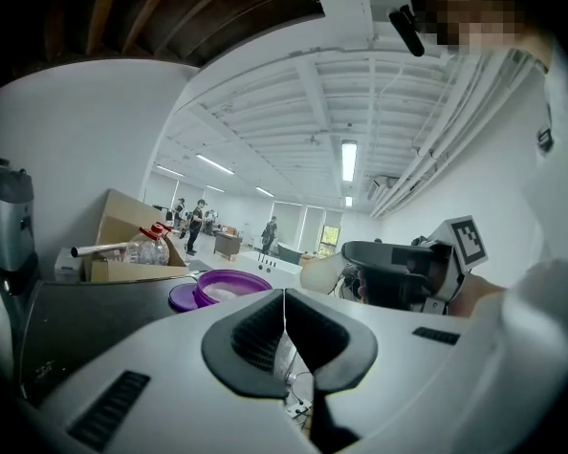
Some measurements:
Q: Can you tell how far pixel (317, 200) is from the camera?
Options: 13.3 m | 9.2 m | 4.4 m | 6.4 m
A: 4.4 m
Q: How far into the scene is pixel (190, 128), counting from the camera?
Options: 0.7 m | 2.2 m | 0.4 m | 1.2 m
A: 2.2 m
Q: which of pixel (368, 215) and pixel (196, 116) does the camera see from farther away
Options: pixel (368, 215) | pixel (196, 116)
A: pixel (368, 215)
